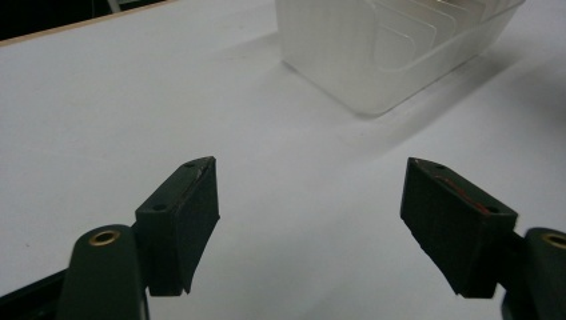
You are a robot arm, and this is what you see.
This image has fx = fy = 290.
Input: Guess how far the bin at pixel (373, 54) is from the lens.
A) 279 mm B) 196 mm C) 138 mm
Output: B) 196 mm
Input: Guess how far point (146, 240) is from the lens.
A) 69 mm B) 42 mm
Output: A) 69 mm
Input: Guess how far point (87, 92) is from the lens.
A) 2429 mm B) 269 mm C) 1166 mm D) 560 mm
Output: B) 269 mm
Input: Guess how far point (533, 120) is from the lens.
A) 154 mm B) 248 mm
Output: B) 248 mm
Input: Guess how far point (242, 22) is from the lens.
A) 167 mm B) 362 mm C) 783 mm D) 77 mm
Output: B) 362 mm
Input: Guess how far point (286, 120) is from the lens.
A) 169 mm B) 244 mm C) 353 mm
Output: B) 244 mm
